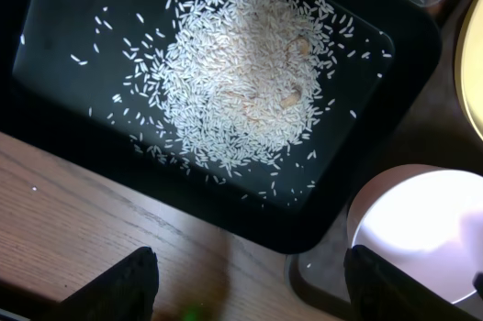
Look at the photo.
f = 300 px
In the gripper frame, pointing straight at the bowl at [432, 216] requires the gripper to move down.
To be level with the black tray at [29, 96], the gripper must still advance 15.0 cm.
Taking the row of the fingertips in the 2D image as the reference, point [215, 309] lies below it.
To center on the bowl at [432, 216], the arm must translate right.
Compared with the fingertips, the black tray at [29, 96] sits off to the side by 16.6 cm to the left.
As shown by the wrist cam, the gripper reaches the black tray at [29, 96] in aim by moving up.
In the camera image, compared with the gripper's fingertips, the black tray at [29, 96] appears higher.
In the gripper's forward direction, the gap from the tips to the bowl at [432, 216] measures 13.6 cm.
